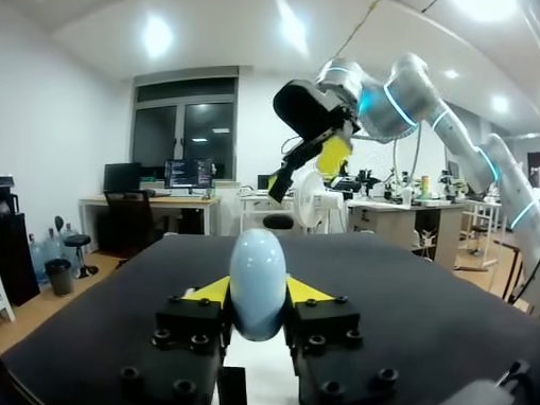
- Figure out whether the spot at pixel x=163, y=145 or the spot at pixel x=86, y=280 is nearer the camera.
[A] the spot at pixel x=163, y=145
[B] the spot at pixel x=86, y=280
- [B]
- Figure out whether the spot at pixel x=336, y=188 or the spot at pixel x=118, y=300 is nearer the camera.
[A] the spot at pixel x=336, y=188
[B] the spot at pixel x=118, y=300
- [B]
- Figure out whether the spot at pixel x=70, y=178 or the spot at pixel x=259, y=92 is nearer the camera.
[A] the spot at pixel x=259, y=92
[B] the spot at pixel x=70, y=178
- [B]
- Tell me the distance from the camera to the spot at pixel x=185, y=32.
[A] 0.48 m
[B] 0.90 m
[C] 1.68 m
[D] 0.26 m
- [C]
